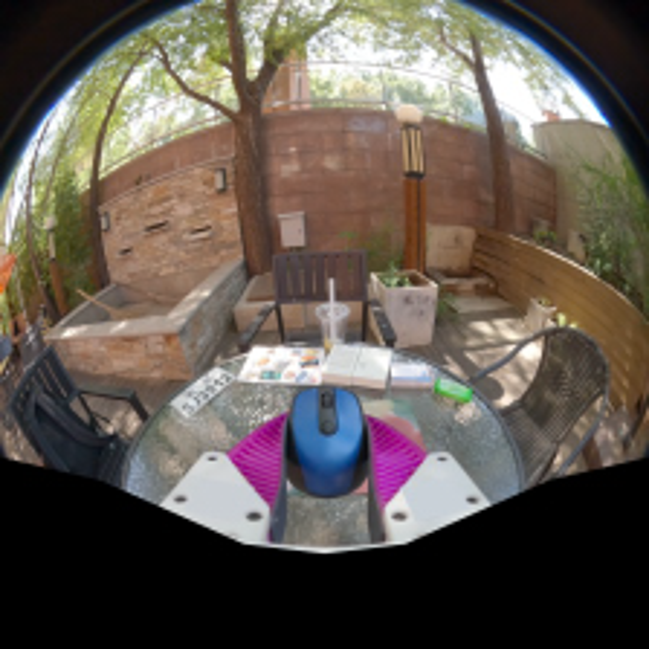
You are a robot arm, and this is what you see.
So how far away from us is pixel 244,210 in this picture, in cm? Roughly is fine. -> About 274 centimeters from the camera.
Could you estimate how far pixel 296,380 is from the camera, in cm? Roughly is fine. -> I'd say 58 centimeters.
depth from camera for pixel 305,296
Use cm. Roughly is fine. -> Somewhere near 132 centimeters.
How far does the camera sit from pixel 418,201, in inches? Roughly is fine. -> I'd estimate 76 inches.
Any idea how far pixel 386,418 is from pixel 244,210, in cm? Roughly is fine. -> I get 296 centimeters.
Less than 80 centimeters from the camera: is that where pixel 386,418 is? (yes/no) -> yes
